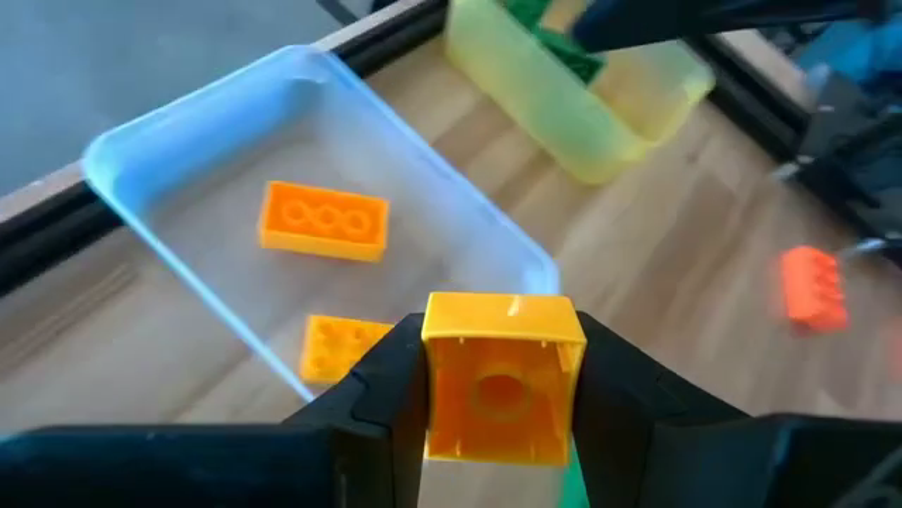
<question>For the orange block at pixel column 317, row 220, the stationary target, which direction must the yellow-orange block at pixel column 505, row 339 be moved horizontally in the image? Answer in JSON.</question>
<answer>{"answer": "left"}</answer>
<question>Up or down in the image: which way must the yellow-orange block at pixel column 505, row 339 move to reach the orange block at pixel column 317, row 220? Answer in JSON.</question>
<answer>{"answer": "up"}</answer>
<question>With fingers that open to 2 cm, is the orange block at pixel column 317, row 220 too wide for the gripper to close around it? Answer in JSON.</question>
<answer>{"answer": true}</answer>
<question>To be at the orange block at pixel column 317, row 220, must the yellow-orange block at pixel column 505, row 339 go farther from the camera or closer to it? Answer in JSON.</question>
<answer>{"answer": "farther"}</answer>
